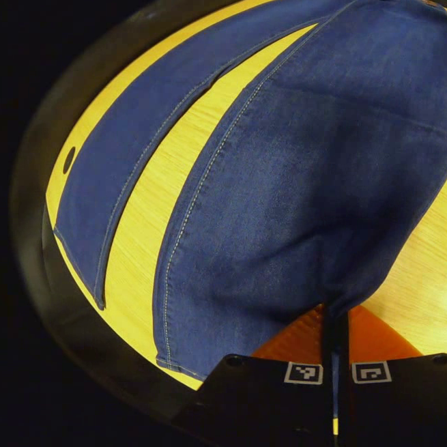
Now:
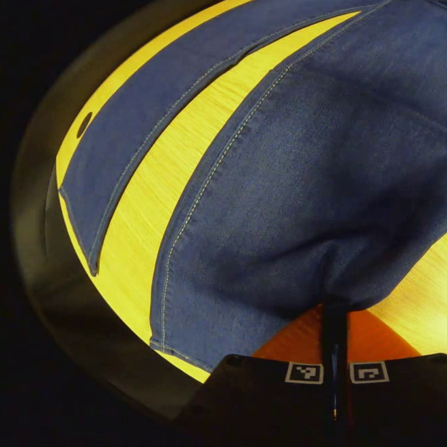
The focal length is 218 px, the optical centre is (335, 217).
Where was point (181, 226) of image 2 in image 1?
[175, 242]
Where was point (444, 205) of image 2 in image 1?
[417, 191]
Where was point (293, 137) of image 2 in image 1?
[267, 150]
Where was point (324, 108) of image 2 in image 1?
[291, 120]
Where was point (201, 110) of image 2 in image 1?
[181, 135]
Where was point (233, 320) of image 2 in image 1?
[236, 332]
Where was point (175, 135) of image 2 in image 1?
[160, 161]
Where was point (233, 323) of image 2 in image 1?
[237, 335]
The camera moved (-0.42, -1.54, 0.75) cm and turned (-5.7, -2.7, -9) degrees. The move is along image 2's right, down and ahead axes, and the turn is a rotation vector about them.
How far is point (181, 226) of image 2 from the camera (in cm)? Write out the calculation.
Same point in image 1: (175, 242)
Lens distortion: too large to triangulate
Depth ≈ 12.9 cm
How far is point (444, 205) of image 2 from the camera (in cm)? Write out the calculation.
Same point in image 1: (417, 191)
Lens distortion: too large to triangulate
Depth ≈ 12.7 cm
